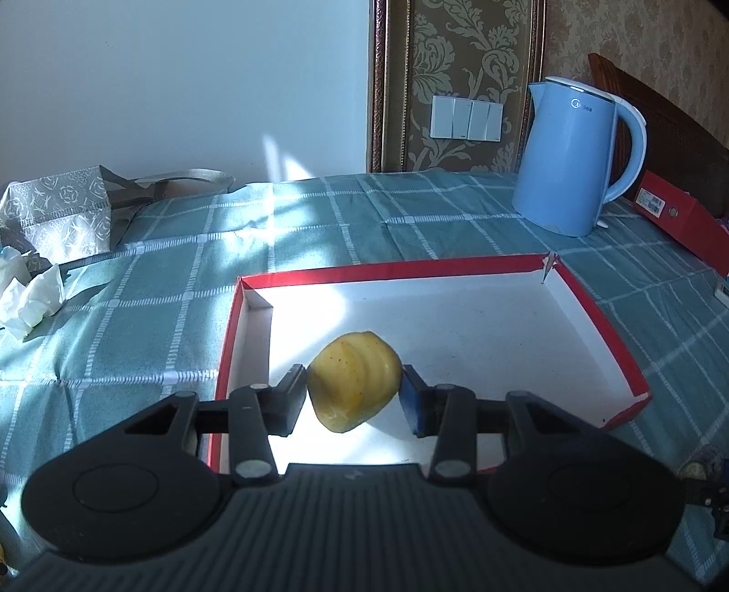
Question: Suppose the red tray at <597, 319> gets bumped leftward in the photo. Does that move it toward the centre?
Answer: Yes.

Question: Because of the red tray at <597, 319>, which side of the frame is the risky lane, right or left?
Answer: Right.

